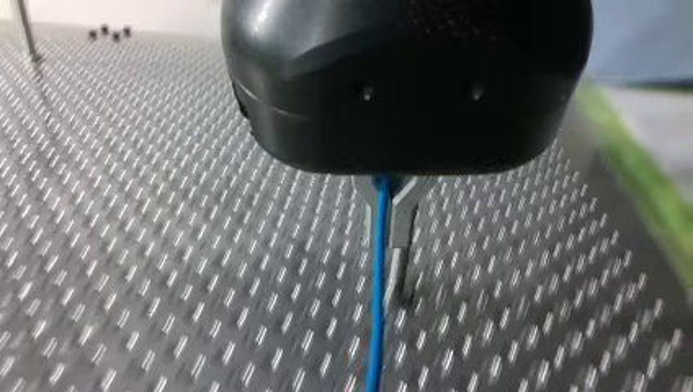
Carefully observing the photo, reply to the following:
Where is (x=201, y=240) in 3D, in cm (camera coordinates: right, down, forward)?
(-8.0, 1.6, 26.6)

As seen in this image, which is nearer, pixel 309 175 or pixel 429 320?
pixel 429 320

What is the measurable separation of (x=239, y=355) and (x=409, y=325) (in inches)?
2.96

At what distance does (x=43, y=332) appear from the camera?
0.674 feet

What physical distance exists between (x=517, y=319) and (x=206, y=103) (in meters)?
0.33

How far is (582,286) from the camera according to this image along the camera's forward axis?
0.26m

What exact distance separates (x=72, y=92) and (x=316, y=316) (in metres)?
0.35

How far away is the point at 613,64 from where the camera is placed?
643mm

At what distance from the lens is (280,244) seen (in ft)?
0.88

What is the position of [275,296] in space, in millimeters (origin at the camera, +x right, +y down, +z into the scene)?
(-36, 40, 234)

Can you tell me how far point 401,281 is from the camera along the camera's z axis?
23.7 centimetres

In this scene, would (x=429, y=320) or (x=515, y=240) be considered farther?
(x=515, y=240)

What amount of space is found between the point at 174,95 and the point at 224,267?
26.2 cm

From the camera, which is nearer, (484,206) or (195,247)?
(195,247)

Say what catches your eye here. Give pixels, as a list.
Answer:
- blue cable [376, 325]

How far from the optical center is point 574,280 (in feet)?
0.86

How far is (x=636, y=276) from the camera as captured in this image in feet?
0.88

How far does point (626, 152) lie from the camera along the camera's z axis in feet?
1.35
